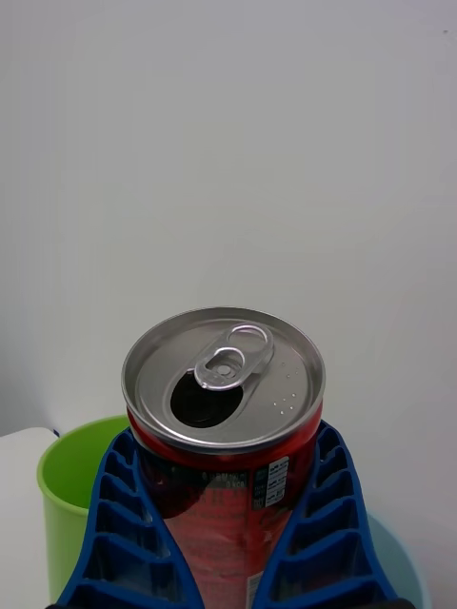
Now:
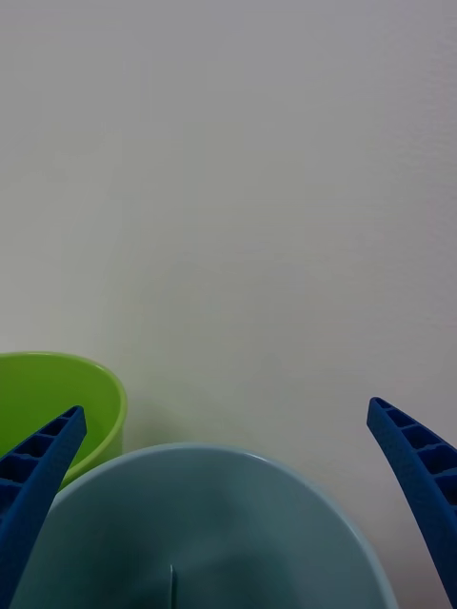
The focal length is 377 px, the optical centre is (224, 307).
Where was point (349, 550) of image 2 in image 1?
[389, 546]
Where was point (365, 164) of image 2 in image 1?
[381, 282]
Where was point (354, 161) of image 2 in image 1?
[374, 280]
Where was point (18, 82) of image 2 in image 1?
[128, 218]
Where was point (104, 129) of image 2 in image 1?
[192, 252]
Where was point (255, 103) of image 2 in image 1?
[304, 241]
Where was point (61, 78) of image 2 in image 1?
[161, 217]
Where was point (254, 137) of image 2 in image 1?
[304, 263]
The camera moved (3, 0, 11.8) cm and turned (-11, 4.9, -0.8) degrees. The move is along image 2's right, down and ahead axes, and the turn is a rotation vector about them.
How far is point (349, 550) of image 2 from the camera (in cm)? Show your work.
Match in image 1: (389, 546)
Lens distortion: too large to triangulate
Depth ≈ 17.4 cm
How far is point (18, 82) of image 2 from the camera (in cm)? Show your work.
Match in image 1: (128, 218)
Lens distortion: too large to triangulate
Depth ≈ 38.8 cm
